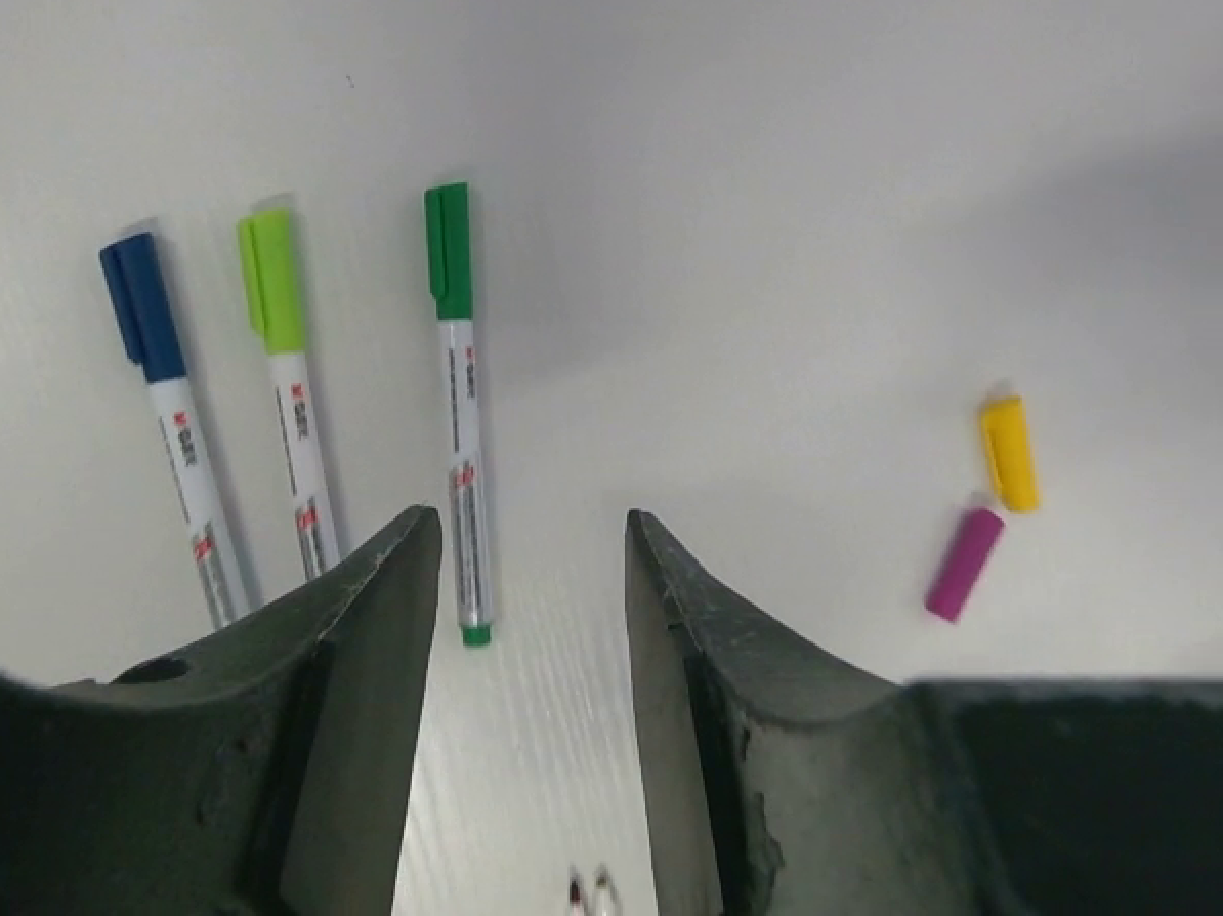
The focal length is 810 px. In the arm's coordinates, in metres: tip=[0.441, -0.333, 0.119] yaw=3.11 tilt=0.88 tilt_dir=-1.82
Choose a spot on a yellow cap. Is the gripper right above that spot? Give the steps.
Yellow cap: pixel (1010, 466)
Going straight down, the gripper lands at: (491, 484)
Error right in the picture ~ 0.186 m
Error up in the picture ~ 0.004 m
Picture right, in the arm's axes = (cos(yaw), sin(yaw)) = (cos(3.11), sin(3.11)) = (-1.000, 0.032)
Picture up, in the arm's axes = (-sin(yaw), cos(yaw)) = (-0.032, -1.000)
Move = error right * picture right + error up * picture up = 0.186 * (-1.000, 0.032) + 0.004 * (-0.032, -1.000) = (-0.186, 0.002) m
Target = tip + move = (0.441, -0.333) + (-0.186, 0.002) = (0.255, -0.331) m
Length of the move = sqrt((-0.186)**2 + 0.002**2) = 0.186 m
Lined up (within 0.02 m)? 0.186 >= 0.02, so no
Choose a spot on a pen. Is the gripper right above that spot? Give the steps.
Pen: pixel (132, 271)
Going straight down, the gripper lands at: (491, 484)
Error right in the picture ~ -0.100 m
Error up in the picture ~ 0.061 m
Picture right, in the arm's axes = (cos(yaw), sin(yaw)) = (cos(3.11), sin(3.11)) = (-1.000, 0.032)
Picture up, in the arm's axes = (-sin(yaw), cos(yaw)) = (-0.032, -1.000)
Move = error right * picture right + error up * picture up = -0.100 * (-1.000, 0.032) + 0.061 * (-0.032, -1.000) = (0.098, -0.064) m
Target = tip + move = (0.441, -0.333) + (0.098, -0.064) = (0.539, -0.397) m
Length of the move = sqrt(0.098**2 + (-0.064)**2) = 0.117 m
Lined up (within 0.02 m)? 0.117 >= 0.02, so no
